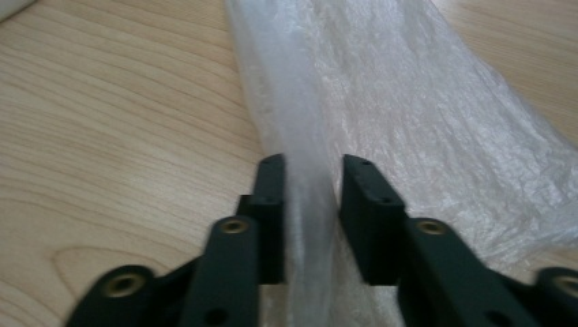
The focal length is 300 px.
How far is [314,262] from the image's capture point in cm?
8.7

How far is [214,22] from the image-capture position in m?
0.170

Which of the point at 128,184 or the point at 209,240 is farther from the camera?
the point at 128,184

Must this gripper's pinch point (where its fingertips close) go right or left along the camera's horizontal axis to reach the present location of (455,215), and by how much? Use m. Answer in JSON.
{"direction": "right", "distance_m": 0.047}

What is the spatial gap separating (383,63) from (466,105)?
46mm

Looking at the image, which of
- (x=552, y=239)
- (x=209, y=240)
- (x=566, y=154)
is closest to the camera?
(x=209, y=240)

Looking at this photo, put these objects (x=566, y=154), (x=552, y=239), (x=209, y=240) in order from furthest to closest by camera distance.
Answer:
(x=566, y=154) → (x=552, y=239) → (x=209, y=240)

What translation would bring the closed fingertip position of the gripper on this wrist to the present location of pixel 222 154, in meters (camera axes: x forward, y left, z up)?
(0.012, 0.036, 0.012)

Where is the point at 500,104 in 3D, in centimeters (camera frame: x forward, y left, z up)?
(14.7, -10.7, 3.0)

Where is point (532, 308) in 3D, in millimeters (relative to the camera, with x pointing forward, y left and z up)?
(58, -48, -29)

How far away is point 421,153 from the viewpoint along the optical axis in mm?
114

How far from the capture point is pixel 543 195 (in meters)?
0.101

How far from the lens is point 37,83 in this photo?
13.8 cm

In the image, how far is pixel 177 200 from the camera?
0.112 meters

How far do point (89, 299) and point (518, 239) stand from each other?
0.117 meters

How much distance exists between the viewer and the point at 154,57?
5.97 inches

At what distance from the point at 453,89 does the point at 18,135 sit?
0.198m

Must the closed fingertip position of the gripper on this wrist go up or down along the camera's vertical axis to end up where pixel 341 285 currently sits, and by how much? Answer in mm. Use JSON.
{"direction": "down", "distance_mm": 27}

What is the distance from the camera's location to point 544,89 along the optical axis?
15.7cm

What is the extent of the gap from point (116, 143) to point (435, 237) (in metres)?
0.122

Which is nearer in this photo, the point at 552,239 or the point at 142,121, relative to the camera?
the point at 552,239

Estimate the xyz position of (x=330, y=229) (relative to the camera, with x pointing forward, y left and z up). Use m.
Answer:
(0.092, -0.013, -0.020)

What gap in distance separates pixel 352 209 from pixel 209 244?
0.043 metres

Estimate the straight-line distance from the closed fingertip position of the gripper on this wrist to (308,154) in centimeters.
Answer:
1.2

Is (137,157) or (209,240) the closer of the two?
(209,240)

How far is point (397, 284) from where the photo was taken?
75 millimetres

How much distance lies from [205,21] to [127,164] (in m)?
0.099
